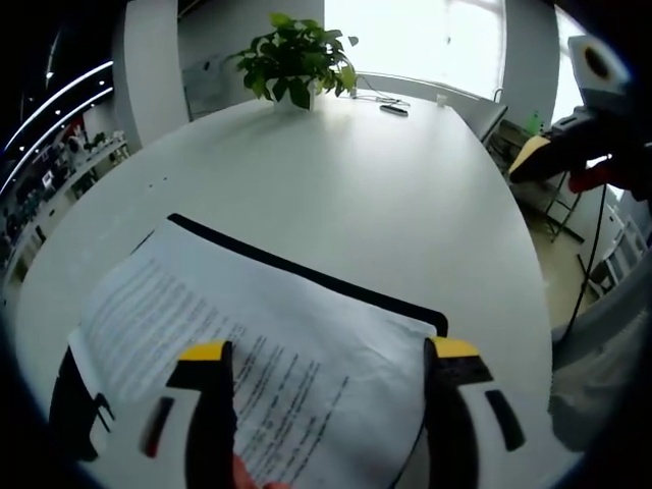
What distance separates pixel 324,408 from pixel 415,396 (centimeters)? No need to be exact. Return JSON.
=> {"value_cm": 5}
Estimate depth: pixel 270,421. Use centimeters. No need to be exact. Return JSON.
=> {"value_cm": 8}
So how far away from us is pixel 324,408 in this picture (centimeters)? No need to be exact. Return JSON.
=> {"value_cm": 9}
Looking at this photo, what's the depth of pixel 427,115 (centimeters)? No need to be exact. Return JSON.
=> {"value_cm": 68}
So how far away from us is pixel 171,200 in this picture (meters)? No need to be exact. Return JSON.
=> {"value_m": 0.25}
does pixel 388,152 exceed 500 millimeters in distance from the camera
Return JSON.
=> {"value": false}
